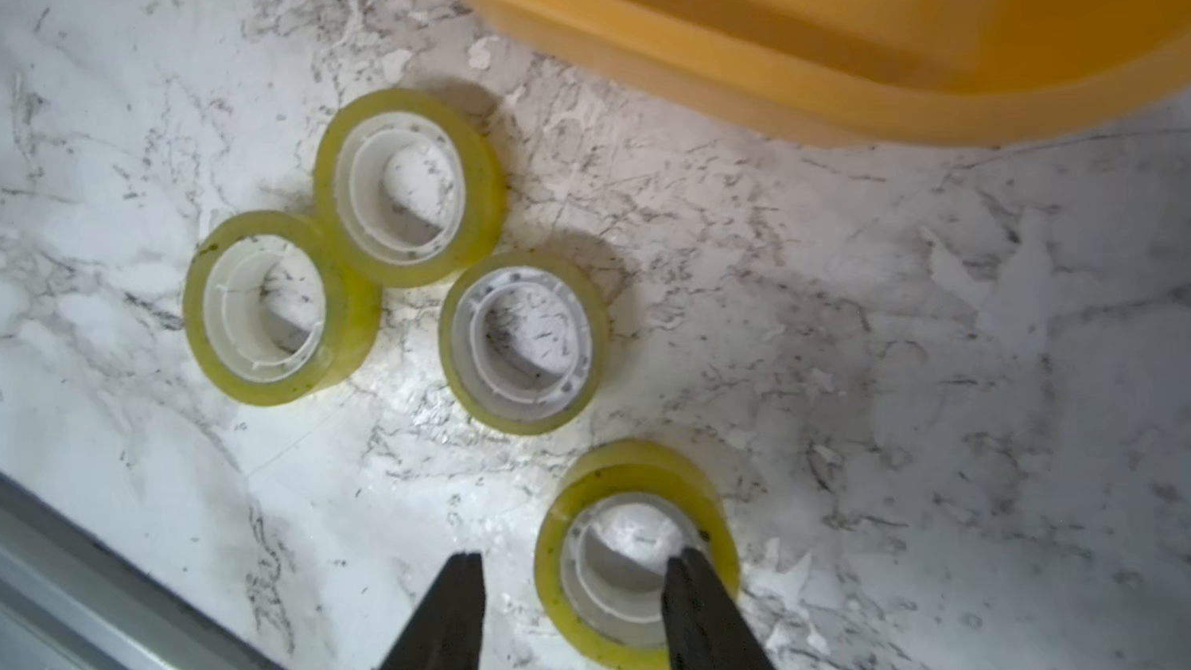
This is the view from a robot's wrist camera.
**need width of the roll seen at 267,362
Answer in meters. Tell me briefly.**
Side to side, the width of the roll seen at 267,362 is about 0.048 m.

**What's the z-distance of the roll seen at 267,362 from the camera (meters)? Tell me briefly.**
The roll seen at 267,362 is at a depth of 0.147 m.

